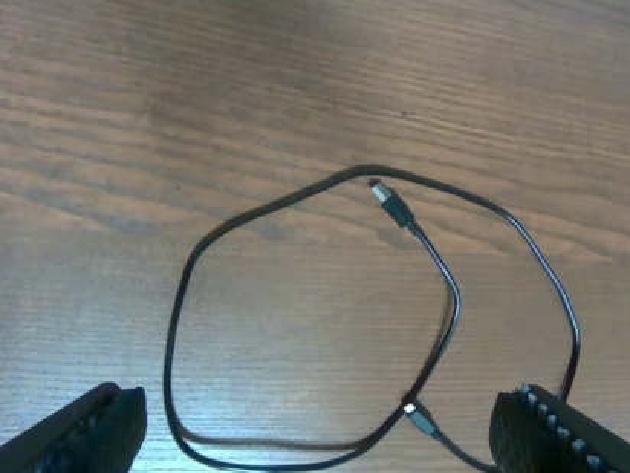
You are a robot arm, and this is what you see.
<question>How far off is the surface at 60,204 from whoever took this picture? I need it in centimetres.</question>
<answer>Approx. 27.9 cm.</answer>
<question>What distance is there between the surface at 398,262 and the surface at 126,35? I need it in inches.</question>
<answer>Approx. 8.7 in.</answer>
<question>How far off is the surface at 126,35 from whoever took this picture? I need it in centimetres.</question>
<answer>Approx. 29.2 cm.</answer>
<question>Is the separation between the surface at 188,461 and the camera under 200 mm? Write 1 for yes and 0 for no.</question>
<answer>0</answer>
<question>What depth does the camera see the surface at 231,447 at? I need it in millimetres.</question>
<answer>Approx. 301 mm.</answer>
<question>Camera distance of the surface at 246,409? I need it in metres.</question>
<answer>Approx. 0.304 m.</answer>
